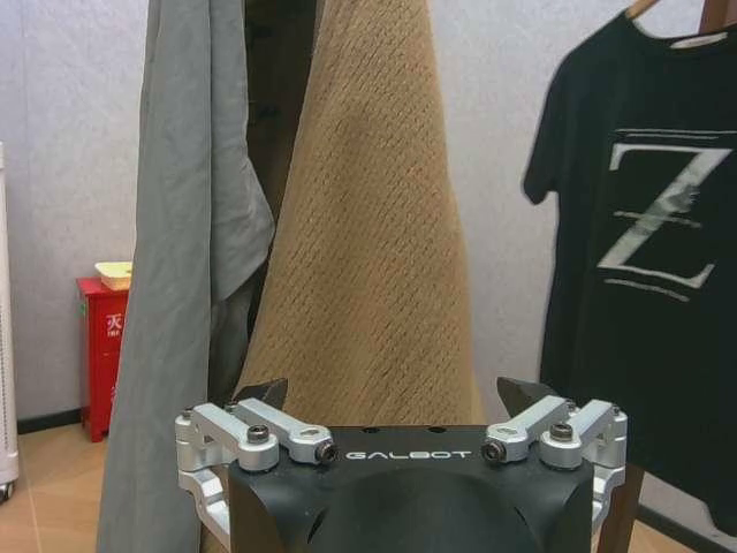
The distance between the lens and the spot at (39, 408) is 4.3 feet.
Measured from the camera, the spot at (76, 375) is 4.4 feet away.
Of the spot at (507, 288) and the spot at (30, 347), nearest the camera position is the spot at (30, 347).
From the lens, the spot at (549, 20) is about 4.5 feet away.
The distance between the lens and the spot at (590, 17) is 4.3 feet.
